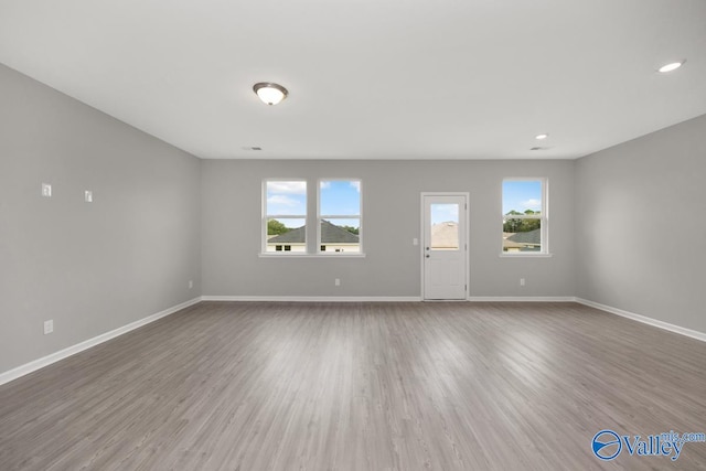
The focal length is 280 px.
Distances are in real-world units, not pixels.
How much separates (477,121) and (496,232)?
2.68 metres

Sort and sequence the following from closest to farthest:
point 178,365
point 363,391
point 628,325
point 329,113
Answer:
point 363,391, point 178,365, point 329,113, point 628,325

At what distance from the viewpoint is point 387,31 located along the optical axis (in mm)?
2018

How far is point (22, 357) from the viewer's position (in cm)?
257

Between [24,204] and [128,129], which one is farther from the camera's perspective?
[128,129]

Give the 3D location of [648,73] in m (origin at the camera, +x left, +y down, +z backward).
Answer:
(-2.69, -1.48, -2.53)

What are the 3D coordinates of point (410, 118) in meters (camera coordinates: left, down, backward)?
(-0.74, -1.49, -3.54)

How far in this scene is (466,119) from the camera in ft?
11.8

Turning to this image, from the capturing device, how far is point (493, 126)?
12.5 feet

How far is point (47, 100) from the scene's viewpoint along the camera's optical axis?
9.19 ft

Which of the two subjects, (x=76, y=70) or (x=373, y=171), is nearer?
(x=76, y=70)

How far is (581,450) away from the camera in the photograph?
171 centimetres

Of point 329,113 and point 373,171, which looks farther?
point 373,171

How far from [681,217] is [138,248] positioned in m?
7.53

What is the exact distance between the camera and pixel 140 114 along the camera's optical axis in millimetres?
3477

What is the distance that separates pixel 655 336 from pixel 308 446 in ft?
15.1

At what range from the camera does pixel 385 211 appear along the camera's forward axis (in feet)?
18.2

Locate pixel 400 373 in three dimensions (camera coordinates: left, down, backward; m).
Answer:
(-0.46, 1.32, -2.67)

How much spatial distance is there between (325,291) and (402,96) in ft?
12.5

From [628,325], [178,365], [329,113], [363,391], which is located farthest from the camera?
[628,325]

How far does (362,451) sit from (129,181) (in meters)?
4.34

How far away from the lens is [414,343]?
3.41 m

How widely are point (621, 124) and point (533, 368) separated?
3504mm
